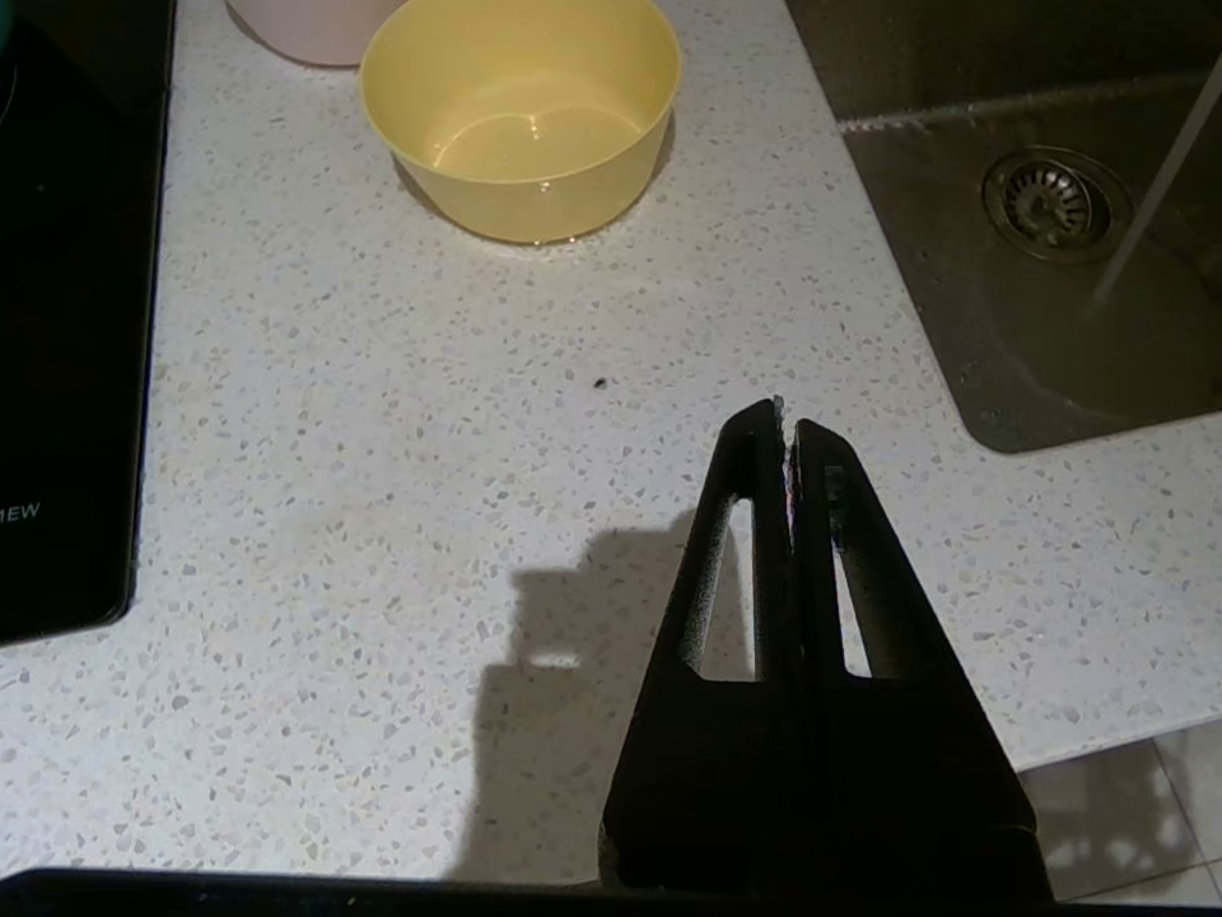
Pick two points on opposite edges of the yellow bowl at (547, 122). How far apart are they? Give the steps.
Physical span: about 11.1 cm
Edges: (371, 122), (668, 122)
Span in the image = 668 - 371 = 297 px
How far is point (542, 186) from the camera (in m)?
0.291
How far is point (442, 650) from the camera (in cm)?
26.1
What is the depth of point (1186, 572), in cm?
26.8
